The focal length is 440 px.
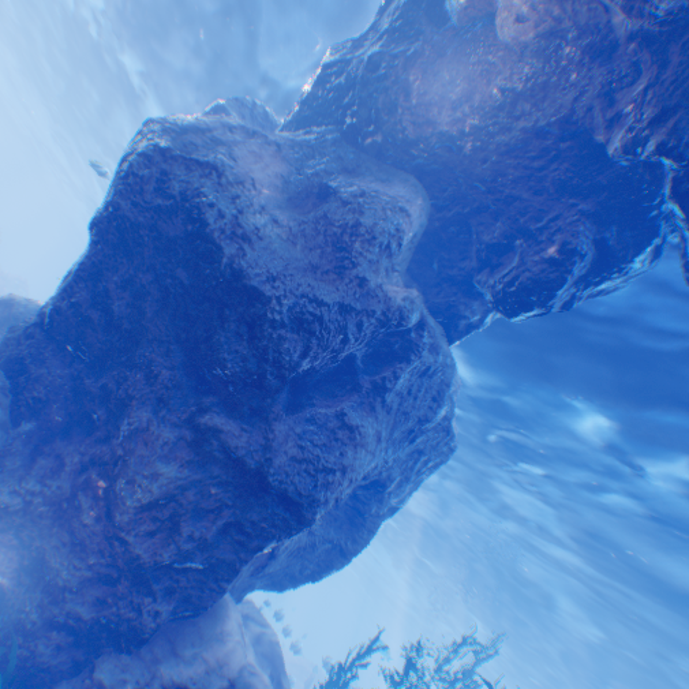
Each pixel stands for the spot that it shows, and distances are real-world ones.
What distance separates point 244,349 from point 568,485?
40.4ft

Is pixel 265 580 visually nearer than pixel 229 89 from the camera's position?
Yes

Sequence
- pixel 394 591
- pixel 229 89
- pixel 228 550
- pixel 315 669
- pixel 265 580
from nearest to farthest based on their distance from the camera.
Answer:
pixel 228 550 < pixel 265 580 < pixel 229 89 < pixel 315 669 < pixel 394 591

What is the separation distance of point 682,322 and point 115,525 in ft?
35.2

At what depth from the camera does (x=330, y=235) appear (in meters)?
7.65

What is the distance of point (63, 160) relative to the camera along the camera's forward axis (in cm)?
4162

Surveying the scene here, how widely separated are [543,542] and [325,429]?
14.3m

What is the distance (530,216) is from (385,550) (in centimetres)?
3523

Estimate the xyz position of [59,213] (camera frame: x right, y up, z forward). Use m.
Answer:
(-45.34, 20.67, 66.53)

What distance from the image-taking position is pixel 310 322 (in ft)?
22.9

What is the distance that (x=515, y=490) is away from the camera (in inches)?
660

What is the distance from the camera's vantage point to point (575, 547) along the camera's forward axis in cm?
1607

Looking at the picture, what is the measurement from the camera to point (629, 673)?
60.5 ft

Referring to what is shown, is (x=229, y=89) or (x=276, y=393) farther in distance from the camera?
(x=229, y=89)

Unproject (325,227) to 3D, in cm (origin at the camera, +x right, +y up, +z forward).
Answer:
(-36, 202, 766)

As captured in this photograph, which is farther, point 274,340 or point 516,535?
point 516,535

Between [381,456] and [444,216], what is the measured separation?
4.90m

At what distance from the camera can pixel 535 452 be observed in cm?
1456

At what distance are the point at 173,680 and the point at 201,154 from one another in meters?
8.16

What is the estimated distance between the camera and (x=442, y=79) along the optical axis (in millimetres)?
7318

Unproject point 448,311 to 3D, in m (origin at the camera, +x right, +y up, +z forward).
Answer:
(2.12, 0.66, 9.35)

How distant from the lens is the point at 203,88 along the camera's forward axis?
16.3 meters

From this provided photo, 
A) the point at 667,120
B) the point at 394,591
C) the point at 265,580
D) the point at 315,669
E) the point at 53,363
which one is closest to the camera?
the point at 667,120
